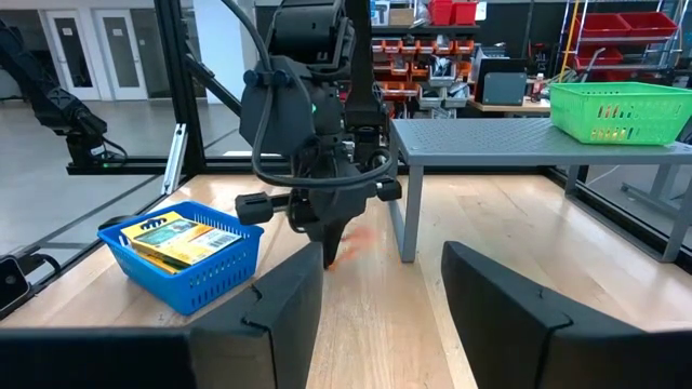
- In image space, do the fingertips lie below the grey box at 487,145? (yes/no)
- Yes.
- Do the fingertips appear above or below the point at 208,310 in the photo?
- The fingertips appear above the point at 208,310 in the photo.
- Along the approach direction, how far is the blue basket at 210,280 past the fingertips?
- Close to 20 centimetres.
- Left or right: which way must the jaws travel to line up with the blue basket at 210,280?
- Left, judging by the image.
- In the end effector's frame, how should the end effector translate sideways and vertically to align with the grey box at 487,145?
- To line the gripper up with the grey box at 487,145 in its own frame, it should move 15 centimetres to the right and 3 centimetres down.
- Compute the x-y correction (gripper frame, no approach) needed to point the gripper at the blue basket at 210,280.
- Move 15 centimetres to the left and 14 centimetres down.
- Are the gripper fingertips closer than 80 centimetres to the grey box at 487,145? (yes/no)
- Yes
